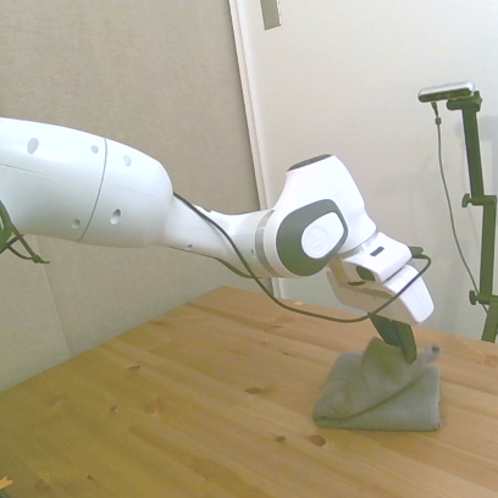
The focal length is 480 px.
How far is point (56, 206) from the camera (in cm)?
43.1
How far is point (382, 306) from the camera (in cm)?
69.3
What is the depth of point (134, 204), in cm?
46.3
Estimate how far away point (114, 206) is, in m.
0.45
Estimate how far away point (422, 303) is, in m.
0.63
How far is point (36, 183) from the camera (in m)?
0.42
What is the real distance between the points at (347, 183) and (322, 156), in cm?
4.8
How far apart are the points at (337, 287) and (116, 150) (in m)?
0.43
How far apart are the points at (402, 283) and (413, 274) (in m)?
0.02
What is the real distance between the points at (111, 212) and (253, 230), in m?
0.21
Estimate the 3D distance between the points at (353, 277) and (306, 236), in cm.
12.1
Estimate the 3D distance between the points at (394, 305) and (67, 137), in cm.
45.0
